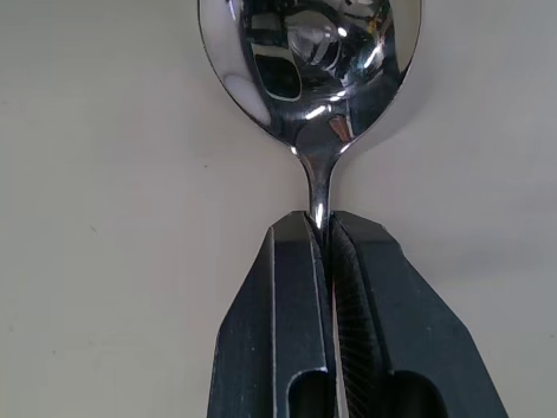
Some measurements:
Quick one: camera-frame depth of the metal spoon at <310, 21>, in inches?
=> About 3.8 inches.
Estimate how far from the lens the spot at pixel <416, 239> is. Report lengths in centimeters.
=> About 10.4 centimeters.
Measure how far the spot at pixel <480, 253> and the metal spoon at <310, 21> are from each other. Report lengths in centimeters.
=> About 6.2 centimeters.
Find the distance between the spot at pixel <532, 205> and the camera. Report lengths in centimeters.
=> About 10.6 centimeters.
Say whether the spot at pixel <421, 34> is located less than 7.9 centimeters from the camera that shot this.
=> No.
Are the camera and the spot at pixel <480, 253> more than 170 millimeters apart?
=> No.
